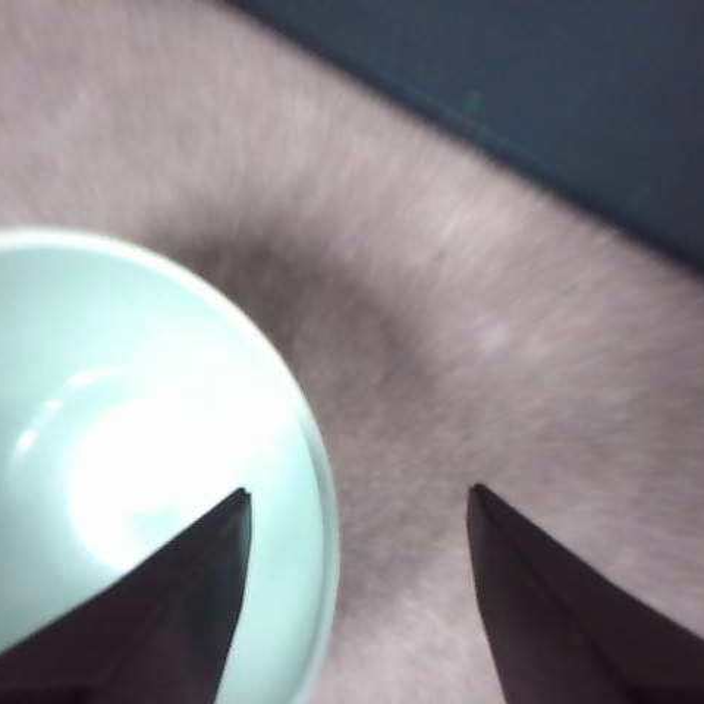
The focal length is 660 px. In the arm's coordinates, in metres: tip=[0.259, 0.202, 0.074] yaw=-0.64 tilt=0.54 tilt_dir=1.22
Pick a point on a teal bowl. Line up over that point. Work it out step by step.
Teal bowl: pixel (78, 396)
Spot straight below the gripper: (391, 490)
Offset right in the picture ≈ -0.082 m
Offset up in the picture ≈ 0.023 m
Picture right, in the arm's axes = (cos(yaw), sin(yaw)) = (cos(-0.64), sin(-0.64)) = (0.802, -0.597)
Picture up, in the arm's axes = (-sin(yaw), cos(yaw)) = (0.597, 0.802)
Move = offset right × picture right + offset up × picture up = -0.082 × (0.802, -0.597) + 0.023 × (0.597, 0.802) = (-0.052, 0.067) m
New position = tip + move = (0.259, 0.202) + (-0.052, 0.067) = (0.207, 0.269) m
Distance to move = √((-0.052)² + 0.067²) = 0.085 m
Lined up before moving (within 0.02 m)? 0.085 ≥ 0.02, so no
